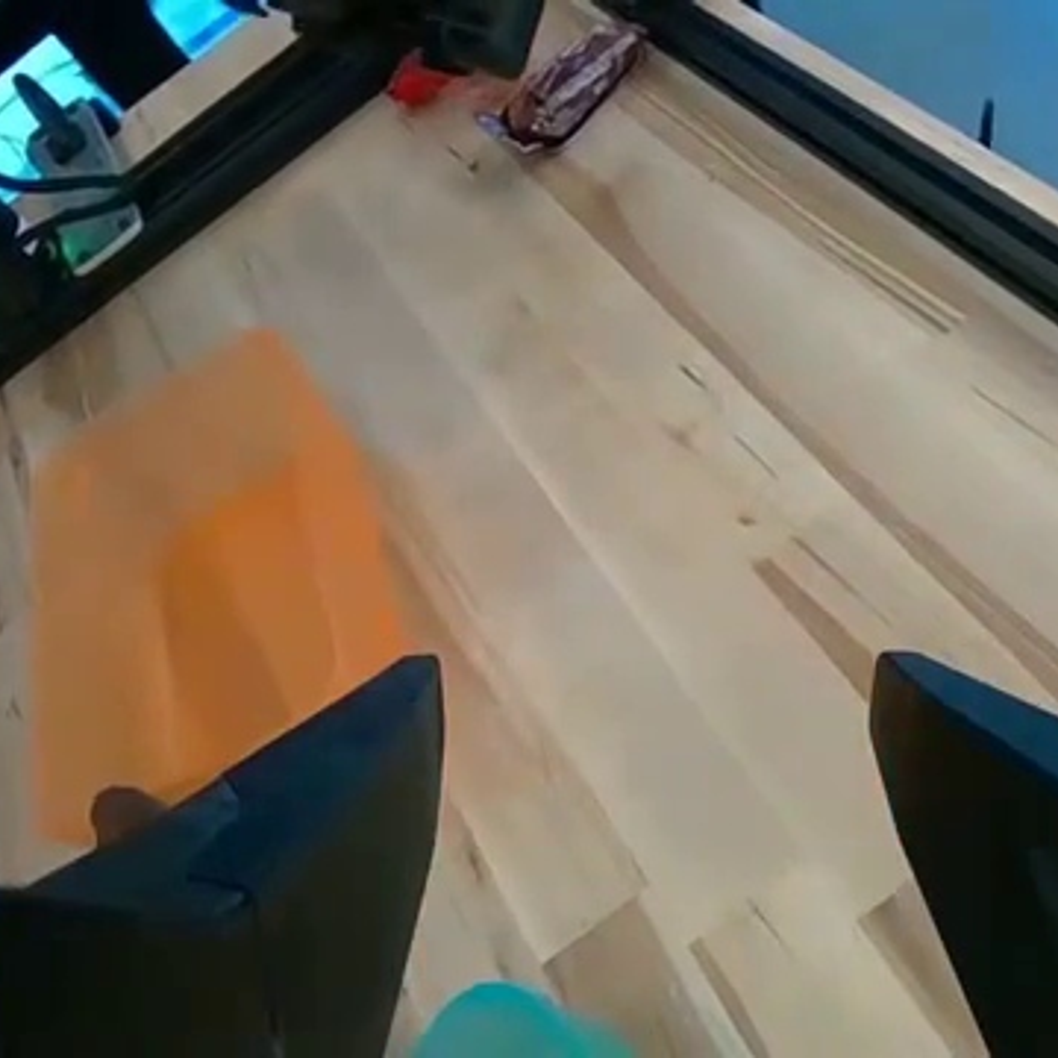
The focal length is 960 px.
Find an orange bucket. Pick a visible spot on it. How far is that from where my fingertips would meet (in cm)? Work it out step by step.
Where the fingertips would meet: pixel (677, 698), depth ≈ 10.9 cm
Orange bucket: pixel (218, 621), depth ≈ 42.1 cm
Ahead = object depth − fingertip depth = 42.1 − 10.9 = 31.2 cm
Right of the fingertips ≈ -17.2 cm
Down from the fingertips ≈ 2.0 cm
Straight-line distance = √(ahead² + right² + down²) = √(31.2² + (-17.2)² + 2.0²) = 35.7 cm
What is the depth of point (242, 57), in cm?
63.3
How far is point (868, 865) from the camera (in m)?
0.283
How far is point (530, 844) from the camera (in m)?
0.324
